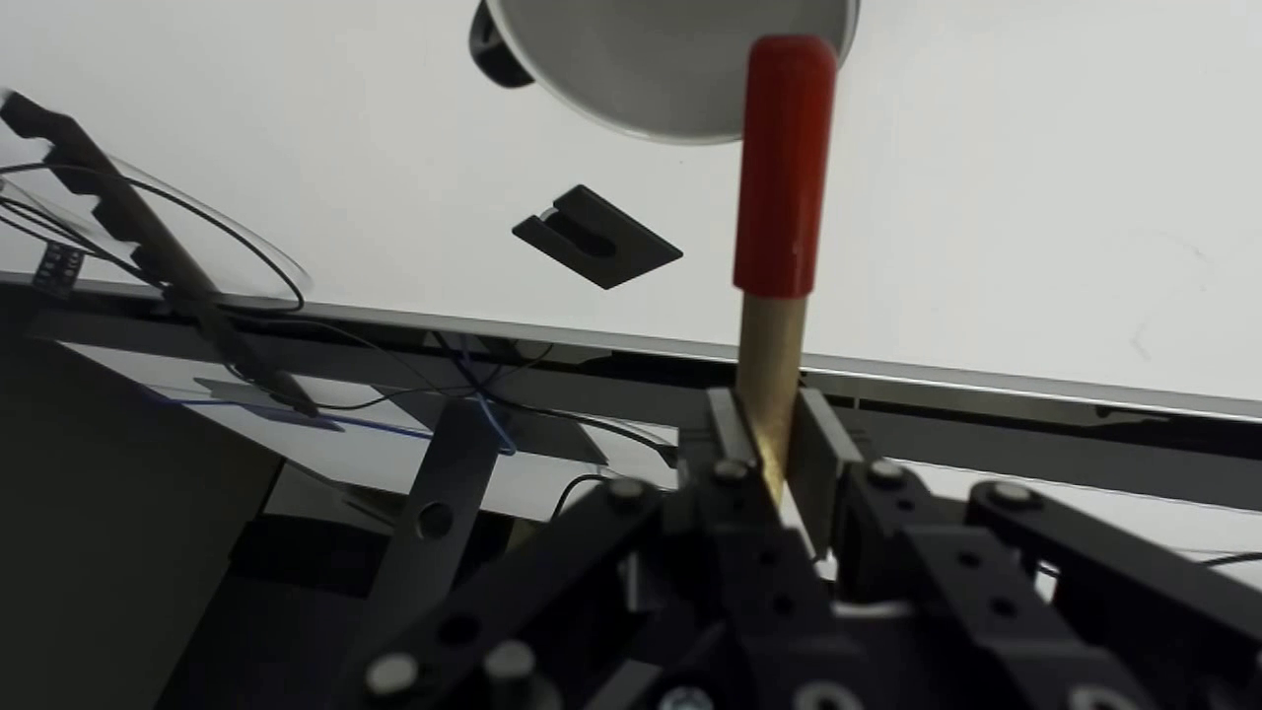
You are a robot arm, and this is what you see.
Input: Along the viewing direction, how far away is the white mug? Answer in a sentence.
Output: Measured from the camera, the white mug is 19.1 centimeters away.
